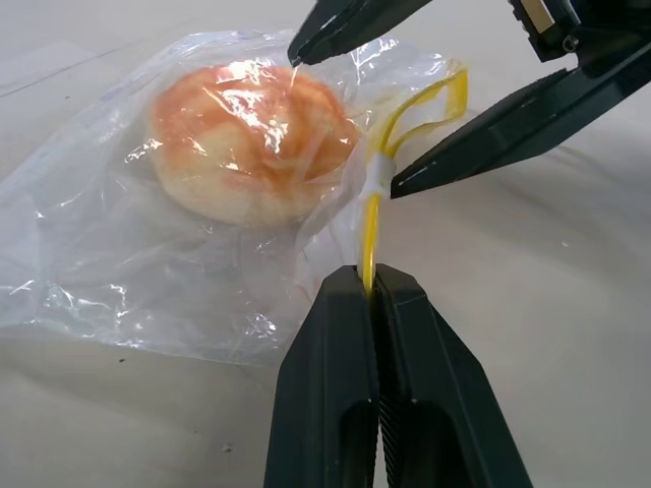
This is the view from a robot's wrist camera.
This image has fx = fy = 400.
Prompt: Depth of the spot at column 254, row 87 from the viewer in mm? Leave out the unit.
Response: 156

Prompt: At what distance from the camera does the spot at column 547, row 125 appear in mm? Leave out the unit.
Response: 117

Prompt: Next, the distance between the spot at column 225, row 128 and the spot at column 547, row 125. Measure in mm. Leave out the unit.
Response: 106

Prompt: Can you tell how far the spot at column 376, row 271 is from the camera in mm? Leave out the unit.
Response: 85

